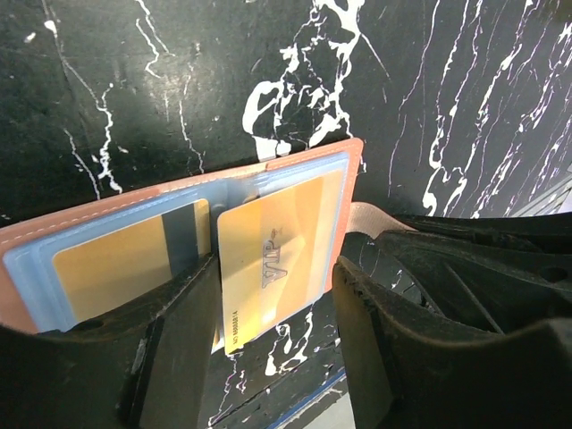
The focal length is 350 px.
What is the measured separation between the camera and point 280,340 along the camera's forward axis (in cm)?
23.2

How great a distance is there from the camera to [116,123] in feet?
0.34

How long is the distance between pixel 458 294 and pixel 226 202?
0.12 metres

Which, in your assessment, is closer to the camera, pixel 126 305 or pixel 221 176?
pixel 126 305

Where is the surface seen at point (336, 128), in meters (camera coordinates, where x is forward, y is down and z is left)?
(0.162, -0.041, -0.026)

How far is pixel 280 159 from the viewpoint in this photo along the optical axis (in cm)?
14.8

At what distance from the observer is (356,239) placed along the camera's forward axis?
0.739 ft

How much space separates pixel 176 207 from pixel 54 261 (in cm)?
4.1

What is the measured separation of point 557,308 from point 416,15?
0.14 meters

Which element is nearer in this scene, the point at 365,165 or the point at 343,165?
the point at 343,165

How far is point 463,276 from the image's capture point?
0.549 feet

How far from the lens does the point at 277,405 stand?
28.7 cm

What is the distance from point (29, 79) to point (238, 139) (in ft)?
0.22

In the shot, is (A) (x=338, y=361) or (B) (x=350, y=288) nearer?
(B) (x=350, y=288)

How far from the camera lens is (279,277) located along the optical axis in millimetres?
171

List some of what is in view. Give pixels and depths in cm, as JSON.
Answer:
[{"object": "gold credit card", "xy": [273, 259], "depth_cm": 16.1}, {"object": "orange credit card", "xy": [117, 263], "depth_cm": 11.9}]

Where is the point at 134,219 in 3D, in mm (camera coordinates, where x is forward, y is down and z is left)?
(116, 1, 48)

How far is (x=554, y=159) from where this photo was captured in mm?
432
